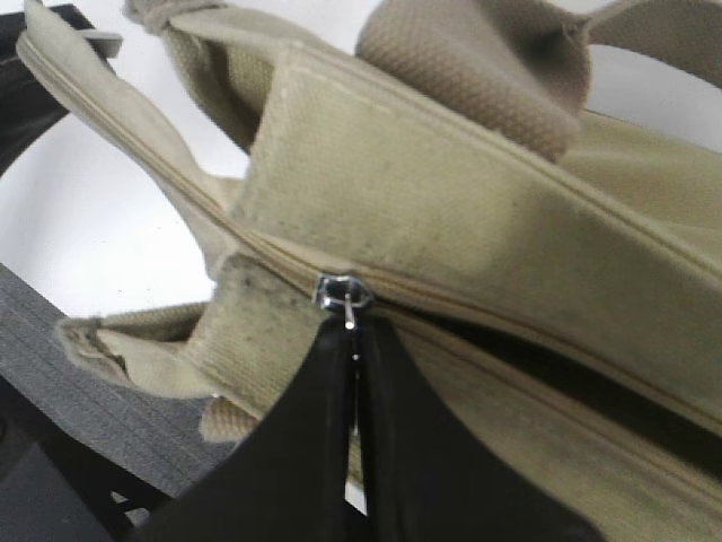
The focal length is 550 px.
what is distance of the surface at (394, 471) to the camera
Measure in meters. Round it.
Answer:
0.07m.
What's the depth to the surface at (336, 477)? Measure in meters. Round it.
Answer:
0.07m.
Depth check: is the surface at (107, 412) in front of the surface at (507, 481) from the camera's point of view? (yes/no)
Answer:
No.
